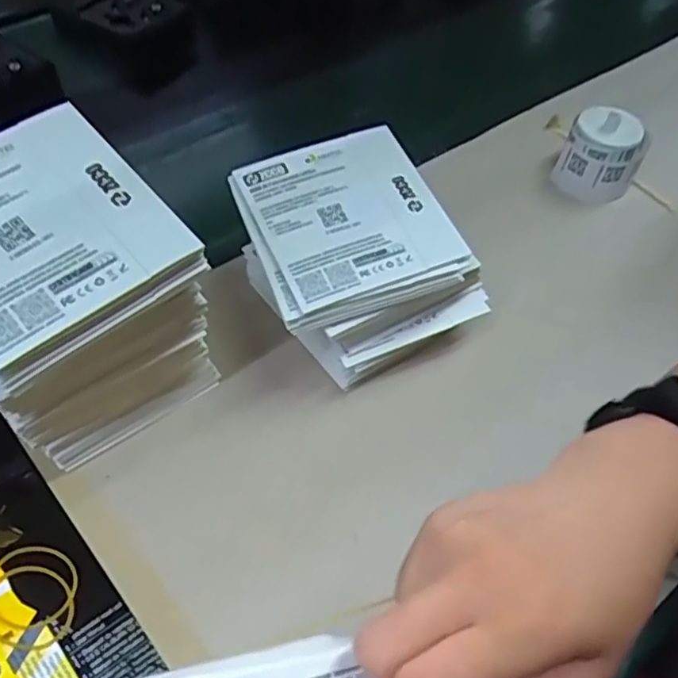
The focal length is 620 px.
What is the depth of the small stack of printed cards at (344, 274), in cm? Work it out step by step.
Edges: (294, 149), (406, 355)
True size ≈ 15.6 cm
Size in the image = √((406 - 294)² + (355 - 149)²) = 234 px
Distance = focal length · true size / size in the image = 620 · 15.6 / 234 = 41.3 cm
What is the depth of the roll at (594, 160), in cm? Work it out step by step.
Edges: (623, 109), (580, 201)
True size ≈ 8.4 cm
Size in the image = √((623 - 580)² + (201 - 109)²) = 102 px
Distance = focal length · true size / size in the image = 620 · 8.4 / 102 = 51.1 cm
